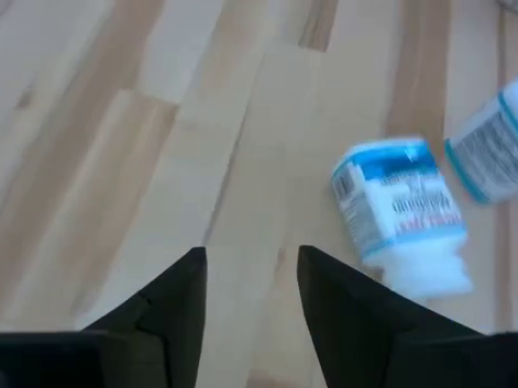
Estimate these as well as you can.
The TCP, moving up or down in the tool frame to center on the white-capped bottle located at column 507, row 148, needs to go 1.9 centimetres up.
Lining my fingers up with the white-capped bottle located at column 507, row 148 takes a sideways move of 14.0 centimetres to the right.
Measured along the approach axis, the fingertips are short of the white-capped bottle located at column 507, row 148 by 8.6 centimetres.
